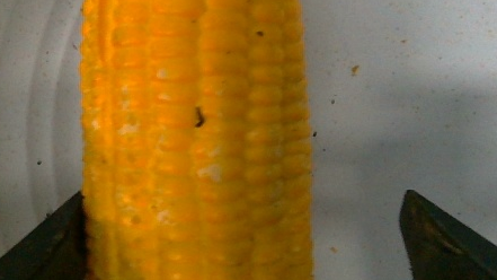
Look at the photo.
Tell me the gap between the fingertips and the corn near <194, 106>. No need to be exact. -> Around 3 centimeters to the corn near <194, 106>.
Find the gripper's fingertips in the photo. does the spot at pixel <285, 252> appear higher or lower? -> The spot at pixel <285, 252> is lower in the photo.
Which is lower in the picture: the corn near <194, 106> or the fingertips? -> In the picture, the fingertips appear lower than the corn near <194, 106>.
